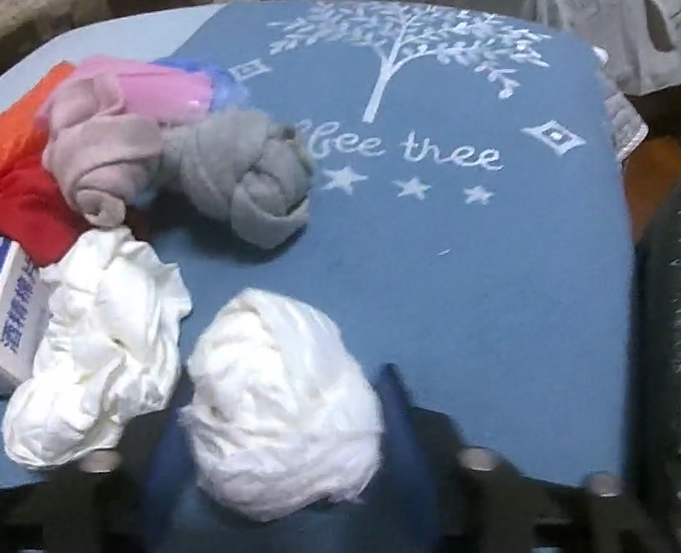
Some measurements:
- farthest of the surface at 492,78 and the surface at 487,445: surface at 492,78
- the surface at 618,6 vs the surface at 436,155 closest: surface at 436,155
- sensor-to-surface at 25,321 distance (inches): 5
- range the surface at 489,427 to the surface at 436,155 (inches): 5
- greater camera distance (the surface at 489,427, the surface at 483,157): surface at 483,157
